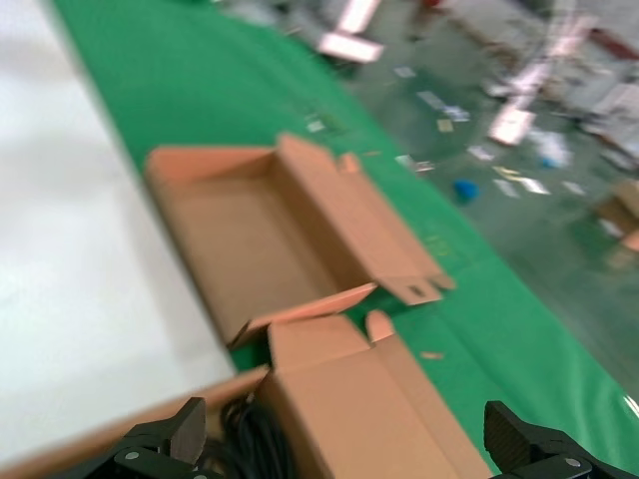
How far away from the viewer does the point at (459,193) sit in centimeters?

Maybe 262.3 cm.

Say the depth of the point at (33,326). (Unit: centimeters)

The depth is 30.6 cm.

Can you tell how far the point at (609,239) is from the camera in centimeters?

It's 351.8 cm away.

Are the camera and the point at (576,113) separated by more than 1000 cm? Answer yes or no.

no

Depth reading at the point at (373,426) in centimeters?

The depth is 36.8 cm.

